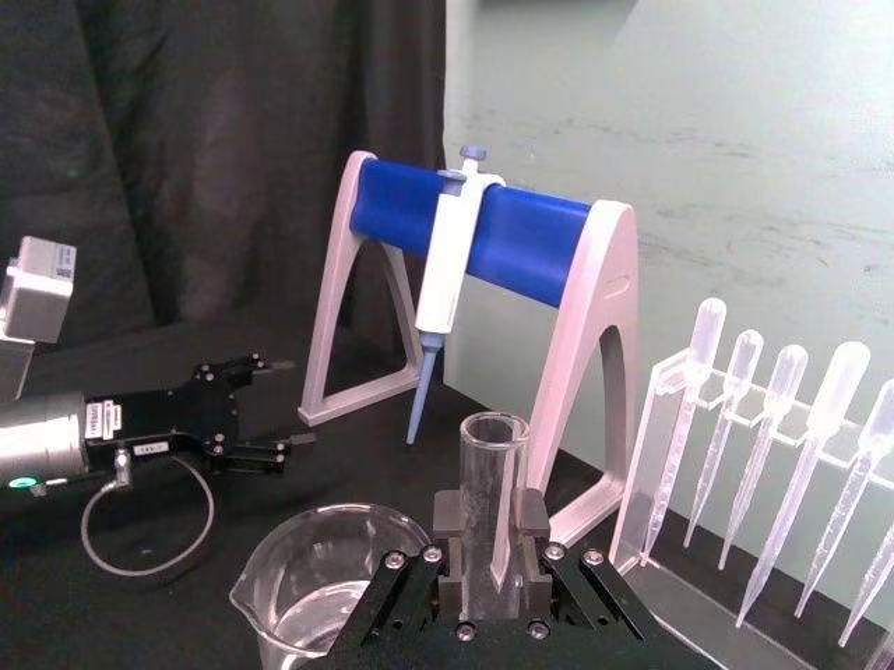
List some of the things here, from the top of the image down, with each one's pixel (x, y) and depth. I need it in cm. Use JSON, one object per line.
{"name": "plastic transfer pipette", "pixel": [460, 200], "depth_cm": 39.2}
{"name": "blue and white pipette stand", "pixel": [430, 228], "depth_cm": 45.5}
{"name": "white micropipette", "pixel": [749, 345], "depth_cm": 30.2}
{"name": "plastic transfer pipette", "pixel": [701, 351], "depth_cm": 32.5}
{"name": "white micropipette", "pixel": [791, 363], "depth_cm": 28.8}
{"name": "plastic transfer pipette", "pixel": [848, 365], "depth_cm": 27.2}
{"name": "clear glass beaker", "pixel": [303, 582], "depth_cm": 30.8}
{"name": "clear acrylic pipette rack", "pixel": [708, 627], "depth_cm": 37.7}

